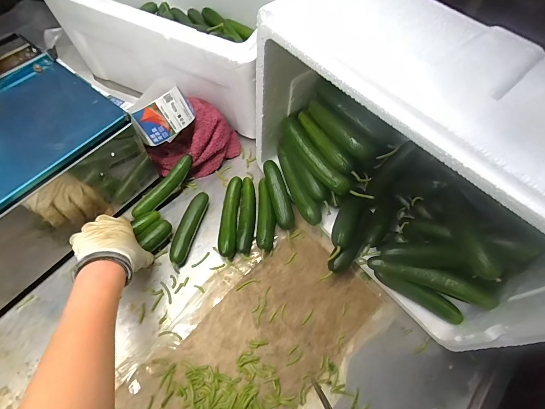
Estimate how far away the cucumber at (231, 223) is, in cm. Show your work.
Opposite edges: (234, 176), (226, 259)
Actual span ≈ 14.3 cm
Span in pixels = √((234 - 226)² + (259 - 176)²) = 83 px
Focal length ≈ 300 px
Depth = focal length · actual span / span in pixels = 300 · 14.3 / 83 = 51.7 cm
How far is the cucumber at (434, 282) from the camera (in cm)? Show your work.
Opposite edges: (369, 258), (498, 303)
Actual span ≈ 18.6 cm
Span in pixels = √((498 - 369)² + (303 - 258)²) = 137 px
Depth = focal length · actual span / span in pixels = 300 · 18.6 / 137 = 40.7 cm
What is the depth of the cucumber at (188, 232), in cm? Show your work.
Opposite edges: (204, 192), (173, 267)
Actual span ≈ 13.6 cm
Span in pixels = √((204 - 173)² + (267 - 192)²) = 81 px
Depth = focal length · actual span / span in pixels = 300 · 13.6 / 81 = 50.4 cm
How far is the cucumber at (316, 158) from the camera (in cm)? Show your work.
Opposite edges: (283, 121), (346, 193)
Actual span ≈ 15.2 cm
Span in pixels = √((346 - 283)² + (193 - 121)²) = 96 px
Depth = focal length · actual span / span in pixels = 300 · 15.2 / 96 = 47.5 cm
